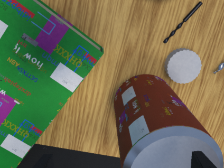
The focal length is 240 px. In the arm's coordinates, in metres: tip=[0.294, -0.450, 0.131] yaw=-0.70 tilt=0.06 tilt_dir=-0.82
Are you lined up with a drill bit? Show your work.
Drill bit: at (184, 20)
Spot straight below the gripper: (111, 77)
Error right in the picture: about 0.074 m
Error up in the picture: about 0.056 m
Picture right, in the arm's axes = (cos(yaw), sin(yaw)) = (cos(-0.70), sin(-0.70)) = (0.765, -0.644)
Picture up, in the arm's axes = (-sin(yaw), cos(yaw)) = (0.644, 0.765)
Move = error right * picture right + error up * picture up = 0.074 * (0.765, -0.644) + 0.056 * (0.644, 0.765) = (0.093, -0.005) m
Target = tip + move = (0.294, -0.450) + (0.093, -0.005) = (0.387, -0.455) m
Length of the move = sqrt(0.093^2 + (-0.005)^2) = 0.093 m
Lined up (within 0.02 m)? 0.093 >= 0.02, so no
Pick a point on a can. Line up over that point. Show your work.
Can: at (159, 145)
Spot straight below the gripper: (111, 77)
Error right in the picture: about 0.024 m
Error up in the picture: about -0.006 m
Picture right, in the arm's axes = (cos(yaw), sin(yaw)) = (cos(-0.70), sin(-0.70)) = (0.765, -0.644)
Picture up, in the arm's axes = (-sin(yaw), cos(yaw)) = (0.644, 0.765)
Move = error right * picture right + error up * picture up = 0.024 * (0.765, -0.644) + (-0.006) * (0.644, 0.765) = (0.014, -0.020) m
Target = tip + move = (0.294, -0.450) + (0.014, -0.020) = (0.308, -0.470) m
Length of the move = sqrt(0.014^2 + (-0.020)^2) = 0.024 m
Lined up before moving (within 0.02 m)? 0.024 >= 0.02, so no
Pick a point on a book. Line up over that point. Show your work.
Book: at (8, 71)
Spot straight below the gripper: (111, 77)
Error right in the picture: about -0.094 m
Error up in the picture: about 0.019 m
Picture right, in the arm's axes = (cos(yaw), sin(yaw)) = (cos(-0.70), sin(-0.70)) = (0.765, -0.644)
Picture up, in the arm's axes = (-sin(yaw), cos(yaw)) = (0.644, 0.765)
Move = error right * picture right + error up * picture up = -0.094 * (0.765, -0.644) + 0.019 * (0.644, 0.765) = (-0.060, 0.075) m
Target = tip + move = (0.294, -0.450) + (-0.060, 0.075) = (0.234, -0.375) m
Length of the move = sqrt((-0.060)^2 + 0.075^2) = 0.096 m
Lined up before moving (within 0.02 m)? 0.096 >= 0.02, so no
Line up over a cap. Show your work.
Cap: at (182, 65)
Spot straight below the gripper: (111, 77)
Error right in the picture: about 0.073 m
Error up in the picture: about 0.013 m
Picture right, in the arm's axes = (cos(yaw), sin(yaw)) = (cos(-0.70), sin(-0.70)) = (0.765, -0.644)
Picture up, in the arm's axes = (-sin(yaw), cos(yaw)) = (0.644, 0.765)
Move = error right * picture right + error up * picture up = 0.073 * (0.765, -0.644) + 0.013 * (0.644, 0.765) = (0.064, -0.037) m
Target = tip + move = (0.294, -0.450) + (0.064, -0.037) = (0.358, -0.487) m
Length of the move = sqrt(0.064^2 + (-0.037)^2) = 0.074 m
Lined up before moving (within 0.02 m)? 0.074 >= 0.02, so no
